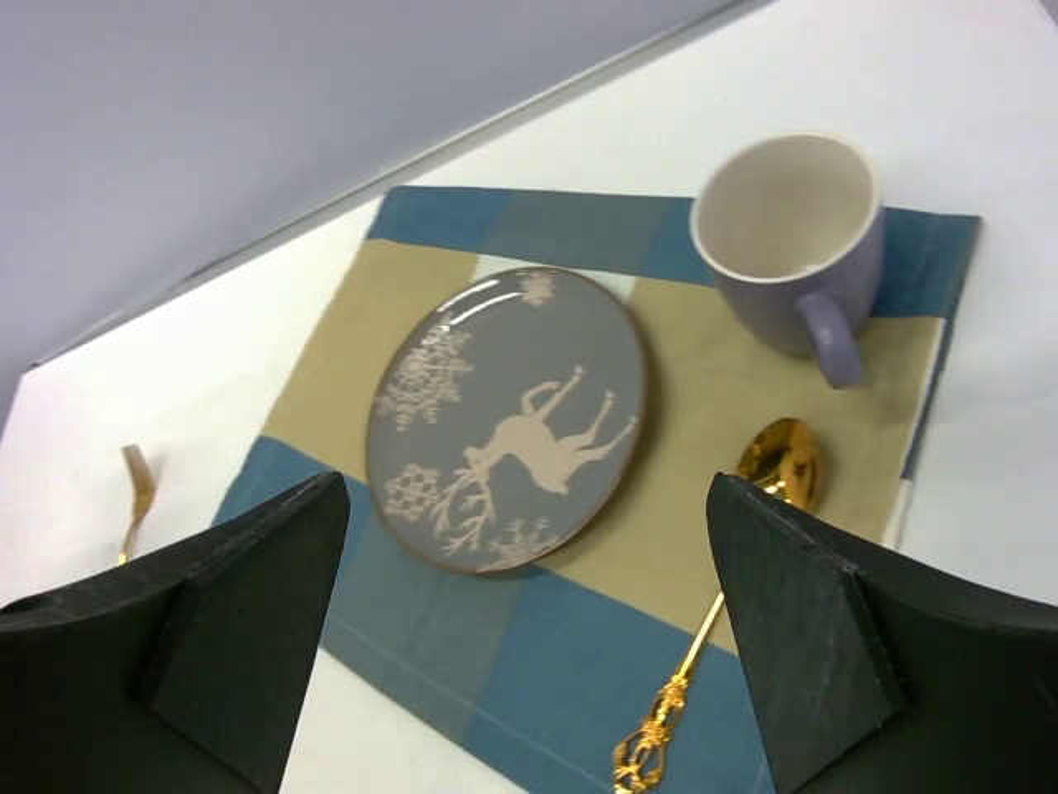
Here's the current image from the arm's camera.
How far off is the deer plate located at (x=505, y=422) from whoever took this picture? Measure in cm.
Roughly 43.6 centimetres
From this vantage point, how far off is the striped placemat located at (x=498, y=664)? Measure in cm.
Roughly 37.6 centimetres
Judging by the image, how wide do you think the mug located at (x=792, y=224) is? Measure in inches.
Roughly 3.4 inches
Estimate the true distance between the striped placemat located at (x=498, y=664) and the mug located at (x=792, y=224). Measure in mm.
Roughly 290 millimetres
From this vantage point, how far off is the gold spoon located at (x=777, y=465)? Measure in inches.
Roughly 12.6 inches
